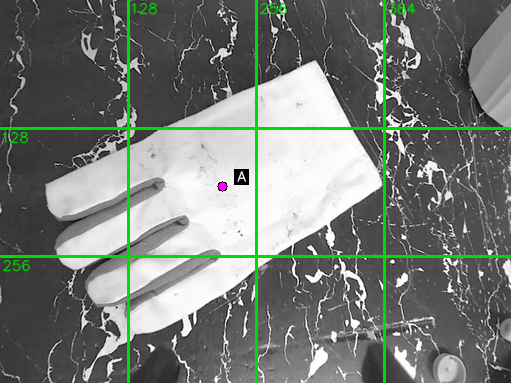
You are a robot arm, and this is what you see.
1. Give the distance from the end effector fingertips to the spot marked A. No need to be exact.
7 inches
